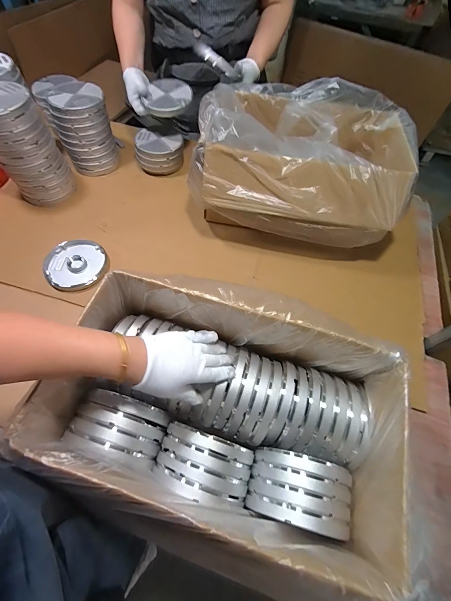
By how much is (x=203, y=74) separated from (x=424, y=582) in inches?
43.99

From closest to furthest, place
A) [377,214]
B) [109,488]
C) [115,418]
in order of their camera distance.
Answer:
[109,488]
[115,418]
[377,214]

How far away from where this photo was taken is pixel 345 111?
2.169ft

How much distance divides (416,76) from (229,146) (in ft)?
5.533

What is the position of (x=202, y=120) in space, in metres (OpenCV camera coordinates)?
(-0.047, -0.363, 0.561)

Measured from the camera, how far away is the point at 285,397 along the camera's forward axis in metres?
0.416

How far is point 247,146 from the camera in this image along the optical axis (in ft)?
1.781

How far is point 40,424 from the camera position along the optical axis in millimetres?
353

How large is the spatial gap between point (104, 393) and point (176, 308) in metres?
0.164

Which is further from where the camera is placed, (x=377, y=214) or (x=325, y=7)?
(x=325, y=7)

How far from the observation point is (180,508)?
296mm

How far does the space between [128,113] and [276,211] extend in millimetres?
1338

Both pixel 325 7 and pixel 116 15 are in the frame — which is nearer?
pixel 116 15

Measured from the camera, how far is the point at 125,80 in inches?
28.80

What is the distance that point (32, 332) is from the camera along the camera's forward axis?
0.283 meters

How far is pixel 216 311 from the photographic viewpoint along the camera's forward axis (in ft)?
1.379

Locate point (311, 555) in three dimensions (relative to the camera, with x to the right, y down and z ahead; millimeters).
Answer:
(91, 269, 291)

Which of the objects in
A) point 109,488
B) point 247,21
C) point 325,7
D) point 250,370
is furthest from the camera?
point 325,7

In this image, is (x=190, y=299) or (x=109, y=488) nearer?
(x=109, y=488)

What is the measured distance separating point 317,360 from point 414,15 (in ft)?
7.033

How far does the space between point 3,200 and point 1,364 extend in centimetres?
66.9

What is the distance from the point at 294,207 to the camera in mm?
587

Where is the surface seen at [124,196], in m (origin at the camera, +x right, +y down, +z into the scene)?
(-0.298, -0.304, 0.812)
